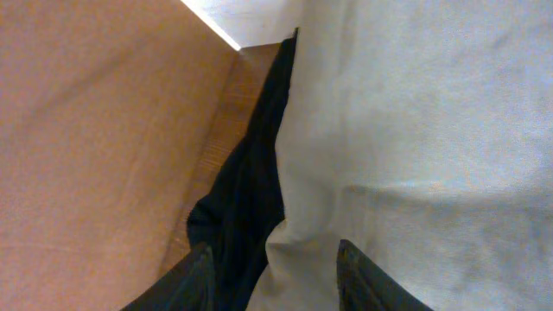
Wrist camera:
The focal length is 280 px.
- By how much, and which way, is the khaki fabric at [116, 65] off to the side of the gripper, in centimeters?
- Something like 14.6 centimeters to the left.
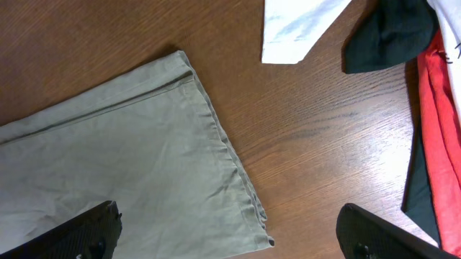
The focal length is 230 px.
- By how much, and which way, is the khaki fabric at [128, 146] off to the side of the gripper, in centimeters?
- Something like 13.7 centimeters to the left.
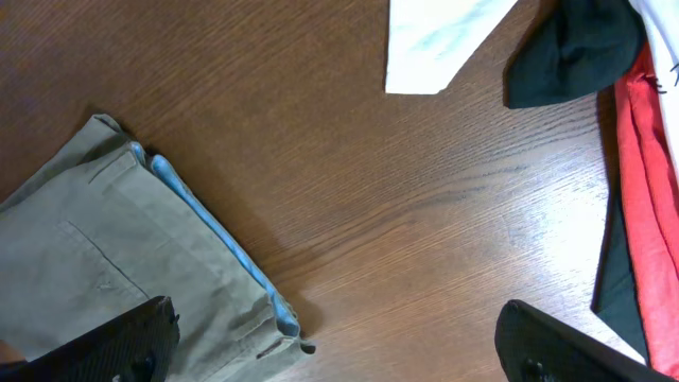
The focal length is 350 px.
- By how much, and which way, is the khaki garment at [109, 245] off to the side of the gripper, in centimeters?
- Something like 21.4 centimeters to the left.
